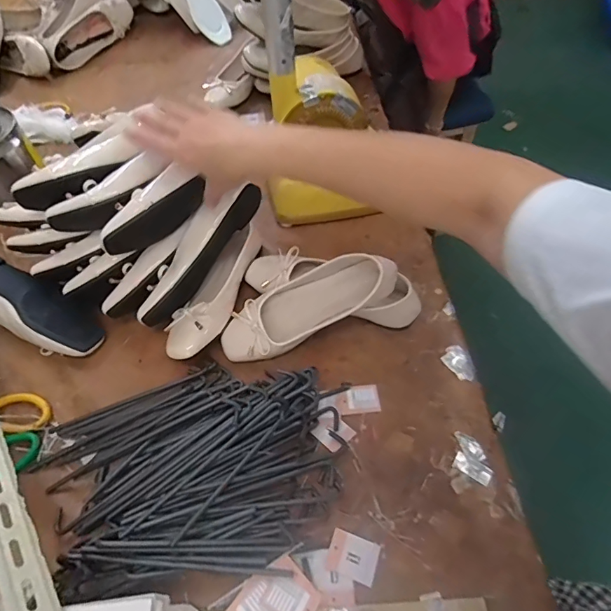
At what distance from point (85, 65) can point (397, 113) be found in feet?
2.542

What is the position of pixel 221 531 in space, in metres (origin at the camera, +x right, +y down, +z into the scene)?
(-0.085, 0.230, 0.446)

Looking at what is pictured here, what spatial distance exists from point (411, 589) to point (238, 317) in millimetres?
356

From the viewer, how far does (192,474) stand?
481 mm

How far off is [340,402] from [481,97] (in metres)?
0.985

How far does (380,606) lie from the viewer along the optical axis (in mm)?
414

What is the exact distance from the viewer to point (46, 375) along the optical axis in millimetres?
588

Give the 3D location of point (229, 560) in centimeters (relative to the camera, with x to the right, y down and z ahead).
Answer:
(-7.4, 24.9, 42.7)

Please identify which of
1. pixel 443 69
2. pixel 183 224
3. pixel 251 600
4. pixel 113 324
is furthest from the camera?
pixel 443 69

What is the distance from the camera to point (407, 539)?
17.67 inches

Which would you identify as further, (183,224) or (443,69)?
(443,69)

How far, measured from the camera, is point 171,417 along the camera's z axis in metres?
0.532

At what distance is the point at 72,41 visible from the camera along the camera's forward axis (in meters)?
1.044

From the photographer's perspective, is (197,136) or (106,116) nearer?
(197,136)

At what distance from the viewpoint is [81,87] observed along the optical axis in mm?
1005

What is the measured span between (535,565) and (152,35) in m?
1.282

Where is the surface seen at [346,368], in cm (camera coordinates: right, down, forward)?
(5.4, 8.4, 58.2)

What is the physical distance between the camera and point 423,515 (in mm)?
461

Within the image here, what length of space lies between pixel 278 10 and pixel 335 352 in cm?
41.4

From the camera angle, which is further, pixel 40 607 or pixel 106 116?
pixel 106 116

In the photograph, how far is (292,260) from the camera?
2.069 feet

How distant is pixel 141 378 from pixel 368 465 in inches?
12.41

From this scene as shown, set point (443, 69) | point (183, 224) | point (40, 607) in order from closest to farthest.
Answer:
point (40, 607) → point (183, 224) → point (443, 69)
